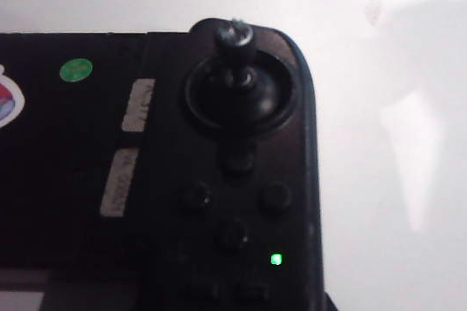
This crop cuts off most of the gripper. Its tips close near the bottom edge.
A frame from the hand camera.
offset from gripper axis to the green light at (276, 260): 0.4 inches to the right, 0.8 inches up.
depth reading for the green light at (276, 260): 3.2 inches.
